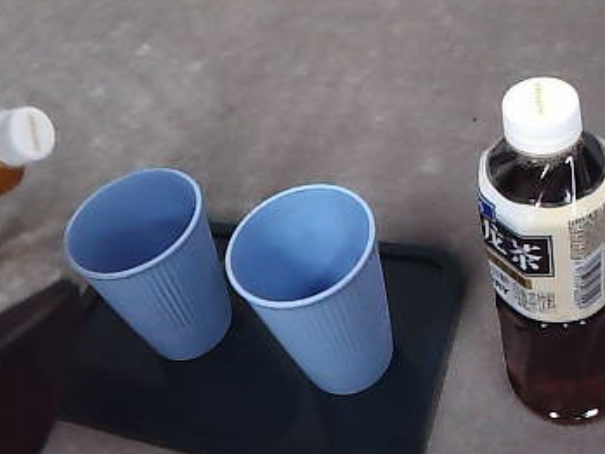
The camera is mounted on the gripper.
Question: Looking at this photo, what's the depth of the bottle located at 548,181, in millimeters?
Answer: 316 mm.

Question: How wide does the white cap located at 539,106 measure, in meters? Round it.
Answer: 0.03 m.

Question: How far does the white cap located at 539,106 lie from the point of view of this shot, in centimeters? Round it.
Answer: 31 cm.

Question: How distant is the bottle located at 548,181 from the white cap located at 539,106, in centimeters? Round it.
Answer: 3 cm.

